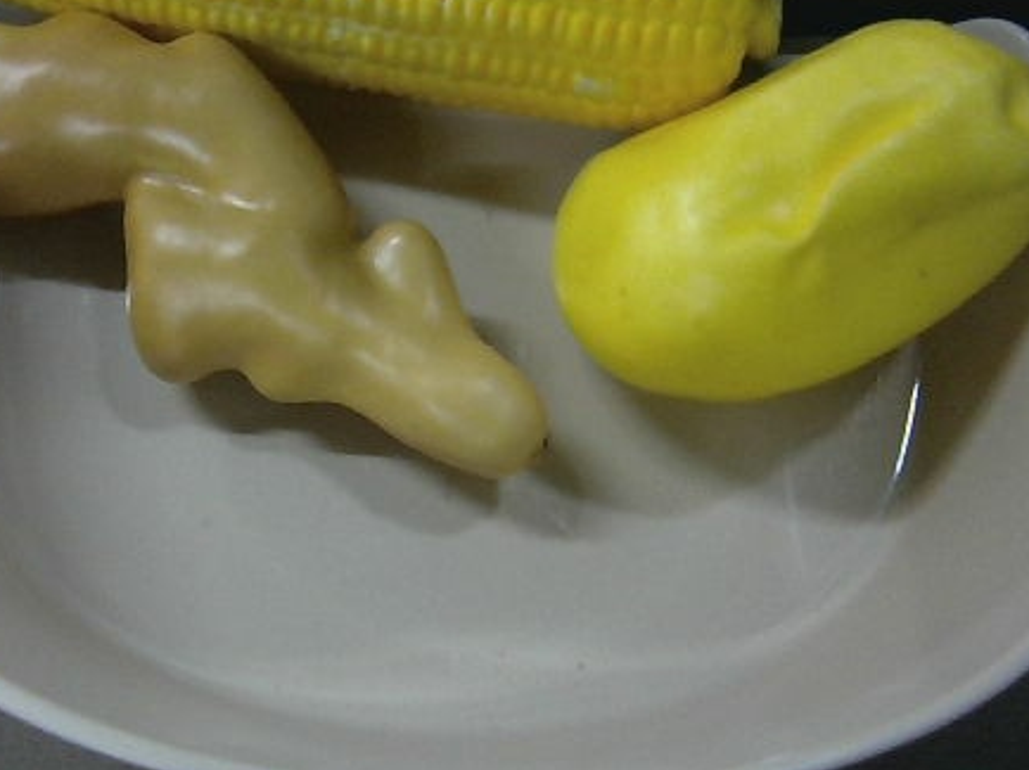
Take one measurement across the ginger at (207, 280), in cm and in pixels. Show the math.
Actual size ≈ 4.9 cm
Edge pixels: (145, 362), (314, 142)
Size in pixels = √((314 - 145)² + (362 - 142)²) = 277 px
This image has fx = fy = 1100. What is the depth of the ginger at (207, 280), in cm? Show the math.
Depth = focal length · actual size / size in pixels = 1100 · 4.9 / 277 = 19.5 cm
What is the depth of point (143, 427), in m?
0.211
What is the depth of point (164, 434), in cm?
21.1
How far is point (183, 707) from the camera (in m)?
0.180
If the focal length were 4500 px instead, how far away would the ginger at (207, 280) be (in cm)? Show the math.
Depth = focal length · actual size / size in pixels = 4500 · 4.9 / 277 = 79.6 cm
